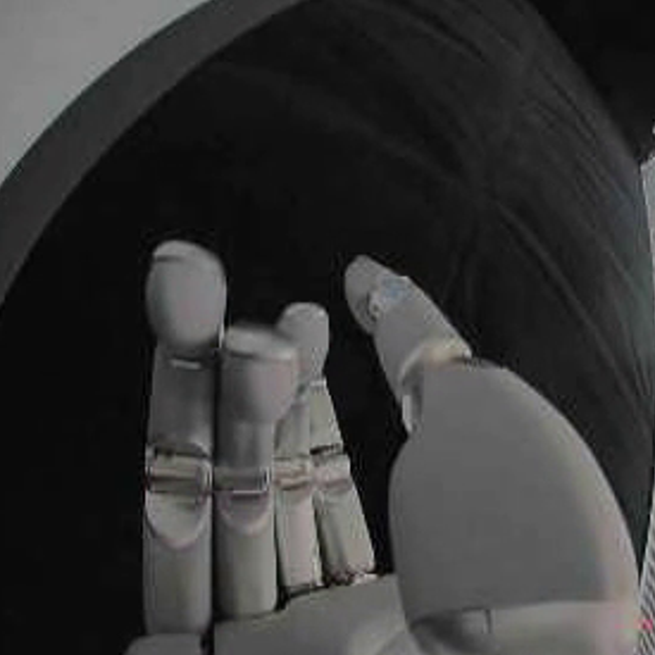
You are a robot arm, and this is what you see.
**Check whether the surface at x=625, y=337 lies at a greater depth than the surface at x=398, y=136.**
Yes.

**Check whether the surface at x=565, y=277 lies at a greater depth than the surface at x=470, y=234.**
Yes.

**Check whether the surface at x=444, y=82 lies at a greater depth than the surface at x=415, y=191.**
Yes.

**Say the depth of the surface at x=448, y=277.**
0.782 m.

**how far between the surface at x=470, y=234 and the surface at x=415, y=191**
0.186 m.

**Distance, the surface at x=398, y=136 to the surface at x=565, y=277?**
0.724 m.

